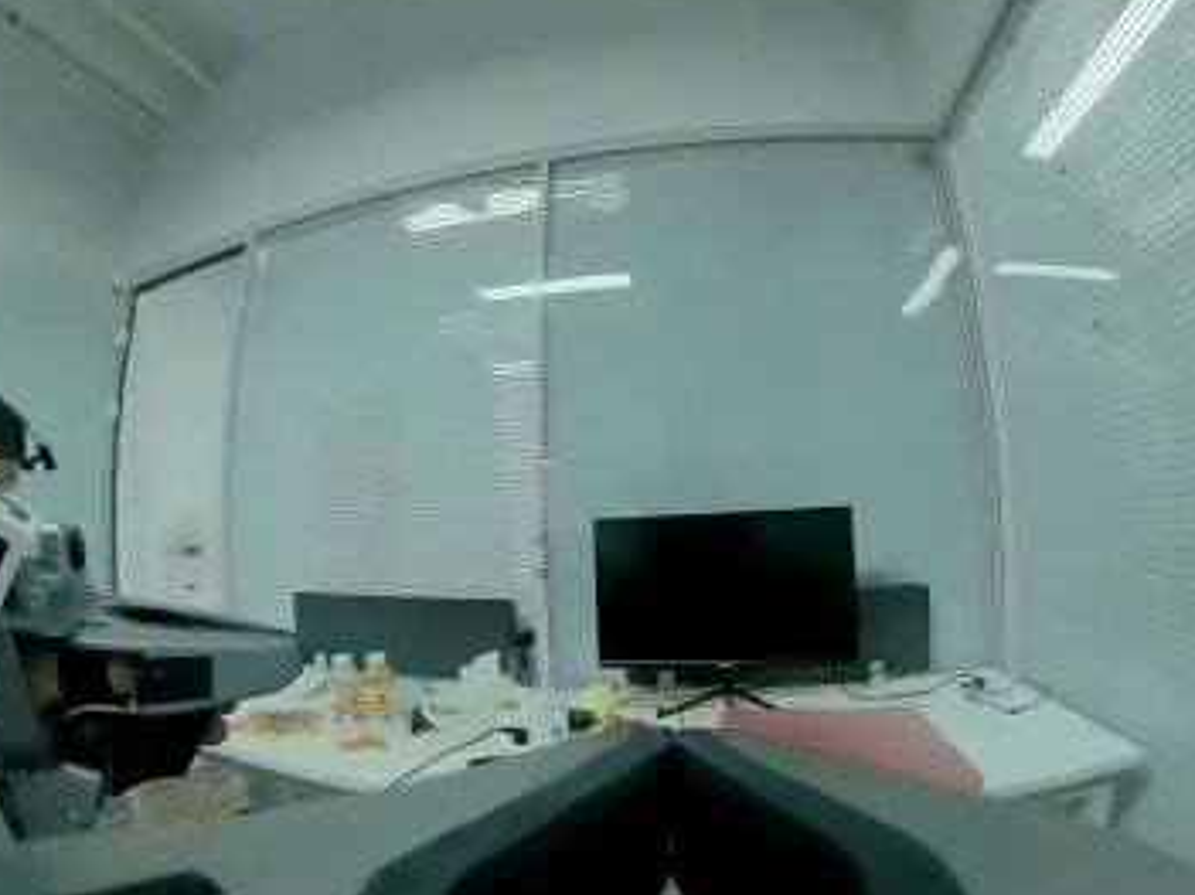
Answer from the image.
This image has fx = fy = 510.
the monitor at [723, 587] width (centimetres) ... 35.1
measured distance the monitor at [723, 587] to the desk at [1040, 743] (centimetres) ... 73.6
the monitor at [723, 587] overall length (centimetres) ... 60.7
